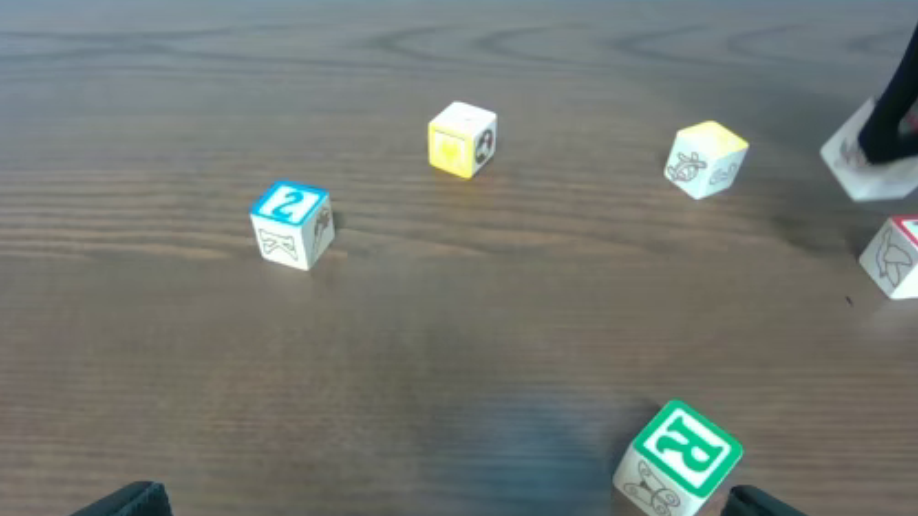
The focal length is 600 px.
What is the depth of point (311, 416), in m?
0.249
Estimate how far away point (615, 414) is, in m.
0.251
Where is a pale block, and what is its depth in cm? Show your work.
Pixel: (291, 213)
Endpoints: (251, 217), (334, 233)
Size in the image = sqrt((334 - 251)^2 + (233 - 217)^2) = 85 px
Actual size ≈ 4.3 cm
Distance = focal length * actual size / size in the image = 600 * 4.3 / 85 = 30.4 cm
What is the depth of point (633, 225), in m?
0.333
